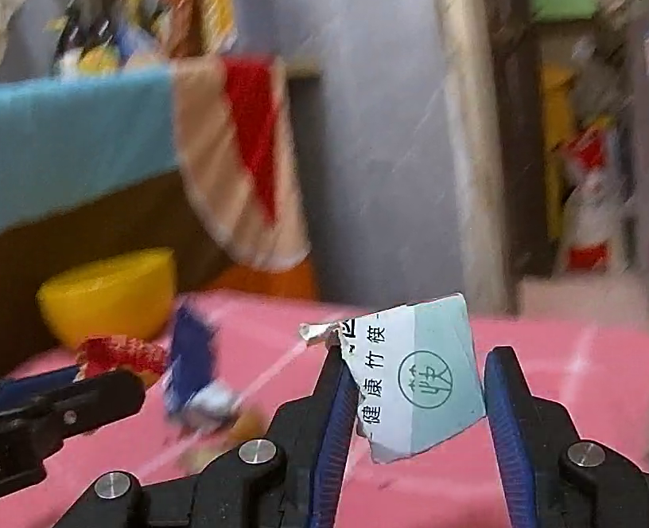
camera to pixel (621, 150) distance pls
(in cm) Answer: 136.1 cm
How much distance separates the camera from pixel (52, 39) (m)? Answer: 0.823 m
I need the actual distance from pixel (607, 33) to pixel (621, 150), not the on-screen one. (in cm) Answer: 39.7 cm
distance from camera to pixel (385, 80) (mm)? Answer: 714 mm
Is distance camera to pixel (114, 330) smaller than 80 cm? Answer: yes
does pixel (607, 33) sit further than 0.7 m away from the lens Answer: yes
